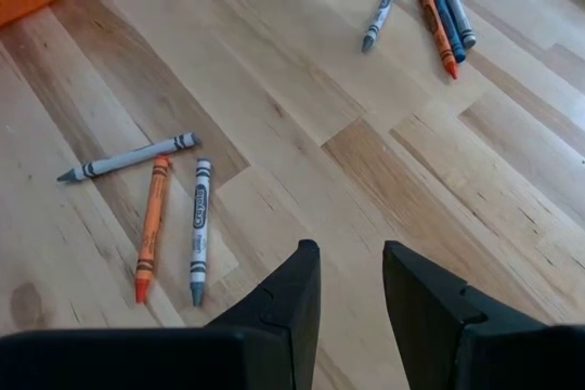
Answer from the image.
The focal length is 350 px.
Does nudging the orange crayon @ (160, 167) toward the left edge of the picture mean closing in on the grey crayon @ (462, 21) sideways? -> no
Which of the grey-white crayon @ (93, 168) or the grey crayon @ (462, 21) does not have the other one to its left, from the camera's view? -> the grey-white crayon
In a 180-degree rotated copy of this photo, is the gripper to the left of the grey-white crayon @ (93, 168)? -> yes
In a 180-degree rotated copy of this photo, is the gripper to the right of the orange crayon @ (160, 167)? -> no
